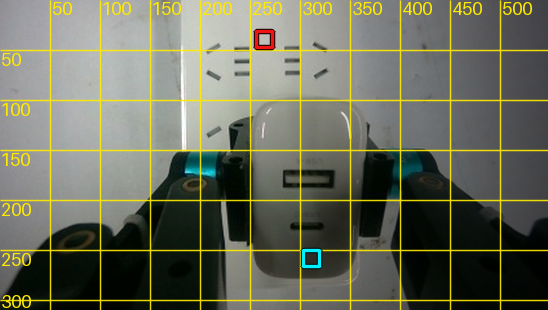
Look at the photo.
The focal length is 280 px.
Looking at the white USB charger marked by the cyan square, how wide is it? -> 3.2 cm.
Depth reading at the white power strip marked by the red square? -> 14.2 cm.
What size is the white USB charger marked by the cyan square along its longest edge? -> 5.7 cm.
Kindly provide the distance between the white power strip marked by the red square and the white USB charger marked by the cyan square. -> 10.7 cm.
